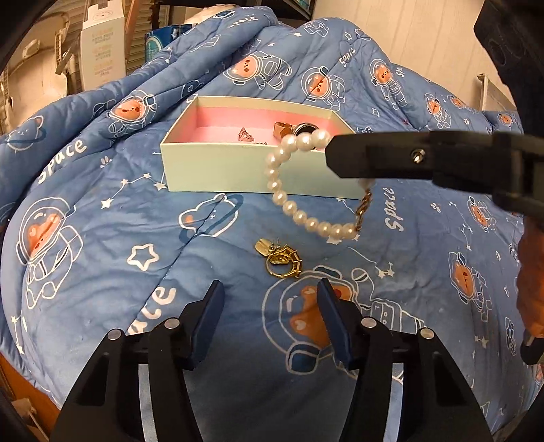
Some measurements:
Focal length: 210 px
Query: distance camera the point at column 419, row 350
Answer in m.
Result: 0.052 meters
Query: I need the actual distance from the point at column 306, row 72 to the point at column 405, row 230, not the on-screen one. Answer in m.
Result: 0.320 meters
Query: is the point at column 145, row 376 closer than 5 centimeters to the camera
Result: nope
